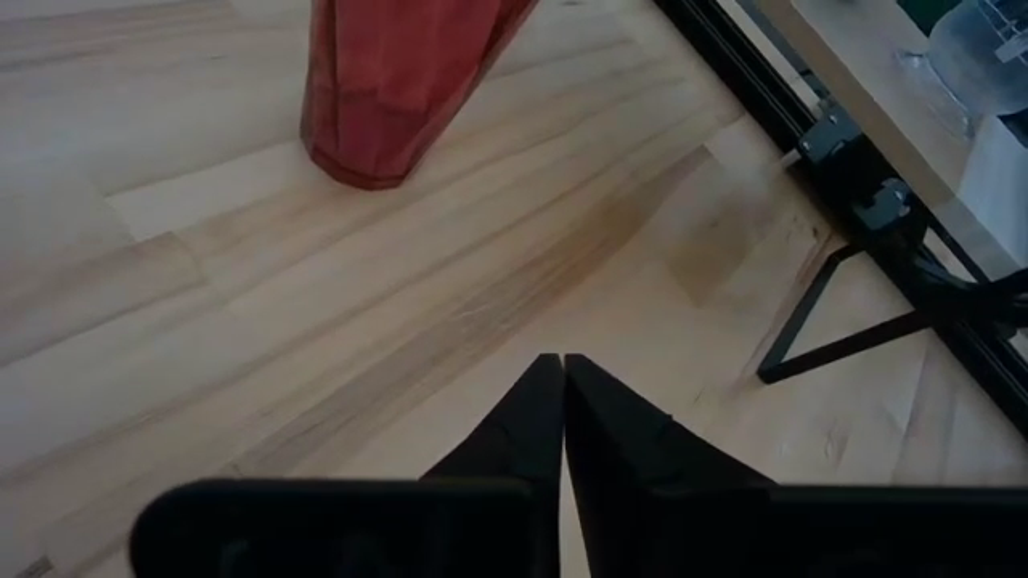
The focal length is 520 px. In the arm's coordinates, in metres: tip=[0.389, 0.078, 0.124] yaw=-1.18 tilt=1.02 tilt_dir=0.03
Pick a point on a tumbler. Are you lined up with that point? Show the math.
Tumbler: pixel (394, 81)
Going straight down, the gripper lands at: (379, 500)
Offset right in the image ~ -0.039 m, after correcting for the viewing angle (in raw pixels, the point is right of the landing spot)
Offset up in the image ~ 0.142 m
Image right, in the arm's axes = (cos(yaw), sin(yaw)) = (cos(-1.18), sin(-1.18)) = (0.381, -0.925)
Image up, in the arm's axes = (-sin(yaw), cos(yaw)) = (0.925, 0.381)
Move = offset right * image right + offset up * image up = -0.039 * (0.381, -0.925) + 0.142 * (0.925, 0.381) = (0.116, 0.090) m
New position = tip + move = (0.389, 0.078) + (0.116, 0.090) = (0.505, 0.168) m
Distance to move = sqrt(0.116**2 + 0.090**2) = 0.147 m
Lined up (within 0.02 m)? 0.147 >= 0.02, so no
